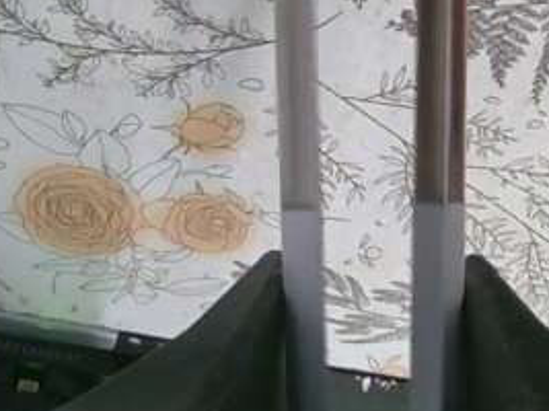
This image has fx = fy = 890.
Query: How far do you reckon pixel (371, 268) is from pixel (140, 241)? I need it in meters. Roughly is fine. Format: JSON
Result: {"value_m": 0.08}
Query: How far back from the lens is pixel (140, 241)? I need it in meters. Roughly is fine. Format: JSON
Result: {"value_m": 0.30}
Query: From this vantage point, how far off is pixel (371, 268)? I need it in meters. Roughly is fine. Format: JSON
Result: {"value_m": 0.31}
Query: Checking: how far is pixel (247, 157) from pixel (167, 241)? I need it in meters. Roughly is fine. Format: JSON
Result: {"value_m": 0.05}
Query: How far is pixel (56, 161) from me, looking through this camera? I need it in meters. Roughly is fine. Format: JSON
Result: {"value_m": 0.28}
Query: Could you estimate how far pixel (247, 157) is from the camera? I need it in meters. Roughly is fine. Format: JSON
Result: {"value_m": 0.28}
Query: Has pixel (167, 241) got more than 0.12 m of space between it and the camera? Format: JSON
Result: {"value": true}
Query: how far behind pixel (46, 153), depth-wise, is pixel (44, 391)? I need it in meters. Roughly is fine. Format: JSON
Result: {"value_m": 0.06}
